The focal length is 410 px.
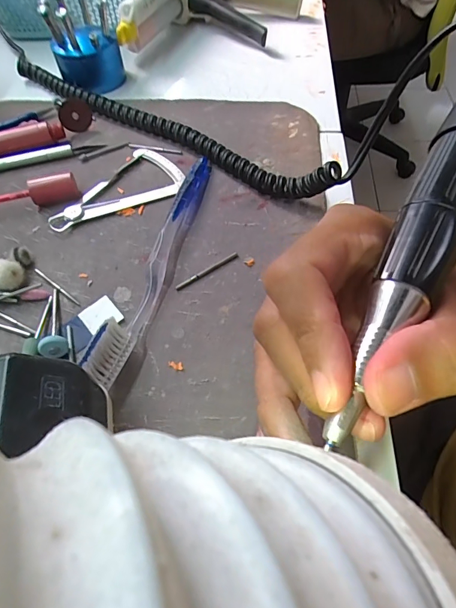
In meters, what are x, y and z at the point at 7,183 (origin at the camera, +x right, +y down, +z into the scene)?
(-0.164, -0.090, 0.301)

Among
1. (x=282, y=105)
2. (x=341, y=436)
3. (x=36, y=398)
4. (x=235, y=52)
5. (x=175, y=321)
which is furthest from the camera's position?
(x=235, y=52)

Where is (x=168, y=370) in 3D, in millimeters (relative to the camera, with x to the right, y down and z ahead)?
(-31, 34, 211)

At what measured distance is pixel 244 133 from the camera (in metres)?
0.323

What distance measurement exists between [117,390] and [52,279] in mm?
87

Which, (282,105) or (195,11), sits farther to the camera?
(195,11)

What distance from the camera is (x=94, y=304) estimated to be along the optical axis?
0.233m

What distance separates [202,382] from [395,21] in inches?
46.26

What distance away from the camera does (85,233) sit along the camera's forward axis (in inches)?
10.55

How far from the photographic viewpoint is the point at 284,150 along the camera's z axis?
0.310 metres

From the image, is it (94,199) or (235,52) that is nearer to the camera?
(94,199)

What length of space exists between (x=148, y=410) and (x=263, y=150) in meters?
0.214

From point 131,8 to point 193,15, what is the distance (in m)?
0.102

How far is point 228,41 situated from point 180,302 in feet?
1.124

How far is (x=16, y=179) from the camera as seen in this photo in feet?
0.991

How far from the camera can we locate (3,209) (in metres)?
0.282

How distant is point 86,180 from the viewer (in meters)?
0.300

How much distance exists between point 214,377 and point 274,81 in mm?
306

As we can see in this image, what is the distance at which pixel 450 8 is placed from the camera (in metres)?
0.991

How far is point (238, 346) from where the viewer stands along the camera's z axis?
217 millimetres

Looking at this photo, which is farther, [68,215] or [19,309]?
[68,215]

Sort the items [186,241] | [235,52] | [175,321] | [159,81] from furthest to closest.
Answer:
[235,52] > [159,81] > [186,241] > [175,321]

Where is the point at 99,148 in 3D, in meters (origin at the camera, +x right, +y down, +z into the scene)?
(-0.102, -0.123, 0.317)
